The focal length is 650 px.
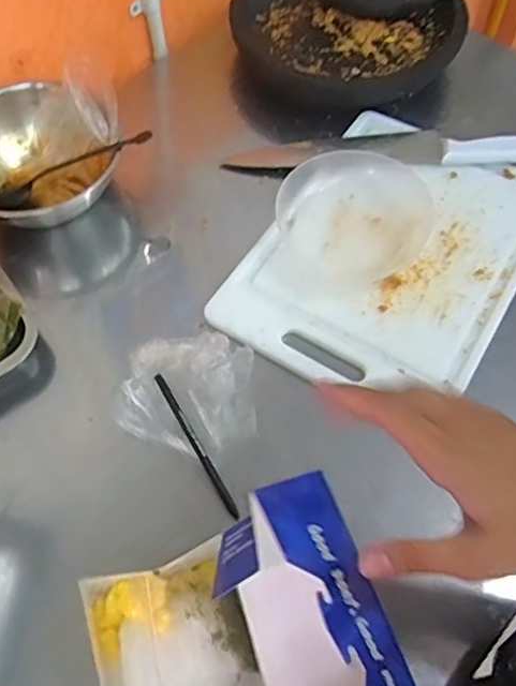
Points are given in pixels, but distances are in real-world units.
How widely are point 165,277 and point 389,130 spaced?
0.319 m

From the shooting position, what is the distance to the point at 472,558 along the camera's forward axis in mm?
341

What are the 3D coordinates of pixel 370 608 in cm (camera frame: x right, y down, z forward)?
(6.4, 15.1, 39.3)

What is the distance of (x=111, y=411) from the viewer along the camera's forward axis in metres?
0.591

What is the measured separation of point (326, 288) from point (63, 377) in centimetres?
27.1

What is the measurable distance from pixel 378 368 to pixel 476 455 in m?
0.256

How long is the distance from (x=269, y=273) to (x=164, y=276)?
0.118 m

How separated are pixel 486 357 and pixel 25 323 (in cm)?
43.2

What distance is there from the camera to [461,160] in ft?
2.361

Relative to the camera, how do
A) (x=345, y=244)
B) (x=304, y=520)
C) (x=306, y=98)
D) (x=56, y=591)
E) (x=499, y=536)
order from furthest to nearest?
(x=306, y=98), (x=345, y=244), (x=56, y=591), (x=304, y=520), (x=499, y=536)

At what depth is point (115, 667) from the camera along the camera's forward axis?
48.7 centimetres

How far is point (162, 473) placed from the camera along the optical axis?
58.0cm

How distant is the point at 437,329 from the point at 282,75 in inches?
14.78

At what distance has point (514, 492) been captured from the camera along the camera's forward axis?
1.138ft

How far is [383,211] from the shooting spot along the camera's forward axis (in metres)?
0.687

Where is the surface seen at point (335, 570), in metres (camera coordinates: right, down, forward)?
(0.044, 0.131, 0.394)

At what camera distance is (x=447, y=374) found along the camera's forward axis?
0.610 metres

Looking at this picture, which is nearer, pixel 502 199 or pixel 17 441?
pixel 17 441

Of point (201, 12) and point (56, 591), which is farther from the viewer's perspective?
point (201, 12)

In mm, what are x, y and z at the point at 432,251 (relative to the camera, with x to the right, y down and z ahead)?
(178, -95, 668)

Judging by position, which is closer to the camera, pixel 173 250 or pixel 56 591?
pixel 56 591

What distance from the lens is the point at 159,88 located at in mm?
938

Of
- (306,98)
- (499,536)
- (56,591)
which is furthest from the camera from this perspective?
(306,98)
